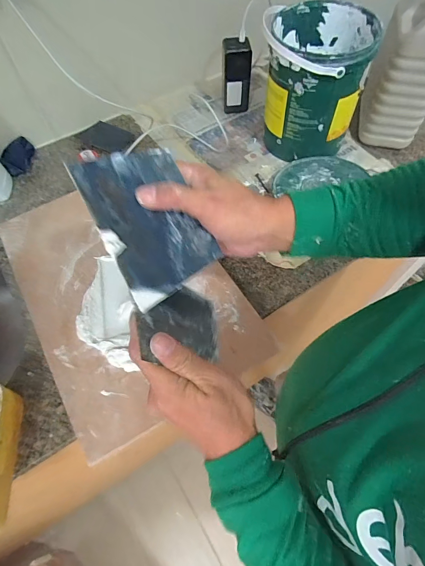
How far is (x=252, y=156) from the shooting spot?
0.668 metres

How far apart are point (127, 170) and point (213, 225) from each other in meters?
0.096

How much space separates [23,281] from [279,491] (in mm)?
494

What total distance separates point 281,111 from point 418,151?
0.330 meters

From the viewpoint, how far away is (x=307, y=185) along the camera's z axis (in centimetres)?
60.5

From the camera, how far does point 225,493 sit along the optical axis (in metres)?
0.279

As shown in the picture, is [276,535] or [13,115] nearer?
[276,535]

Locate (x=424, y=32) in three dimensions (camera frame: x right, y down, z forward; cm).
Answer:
(32.9, -38.9, 51.3)

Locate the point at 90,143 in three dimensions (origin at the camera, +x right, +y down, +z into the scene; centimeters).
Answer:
(-26.5, -30.3, 71.9)

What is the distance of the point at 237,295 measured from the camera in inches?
20.86

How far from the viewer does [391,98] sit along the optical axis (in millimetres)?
612

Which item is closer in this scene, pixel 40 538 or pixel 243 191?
pixel 243 191

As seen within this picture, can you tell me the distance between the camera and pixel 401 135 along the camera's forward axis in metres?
0.665

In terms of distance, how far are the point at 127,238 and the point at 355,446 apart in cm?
25.3

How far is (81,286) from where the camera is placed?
53.9 cm

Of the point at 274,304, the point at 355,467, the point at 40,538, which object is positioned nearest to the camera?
the point at 355,467

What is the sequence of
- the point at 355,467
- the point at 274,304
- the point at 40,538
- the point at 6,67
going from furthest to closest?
the point at 40,538 → the point at 6,67 → the point at 274,304 → the point at 355,467

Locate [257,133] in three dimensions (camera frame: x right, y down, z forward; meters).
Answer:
(0.096, -0.320, 0.705)

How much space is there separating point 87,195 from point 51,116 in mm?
539

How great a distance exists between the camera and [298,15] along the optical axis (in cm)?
56.2

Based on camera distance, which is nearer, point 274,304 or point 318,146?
point 274,304

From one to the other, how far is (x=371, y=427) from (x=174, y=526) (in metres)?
1.176

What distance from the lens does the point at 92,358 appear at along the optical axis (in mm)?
484
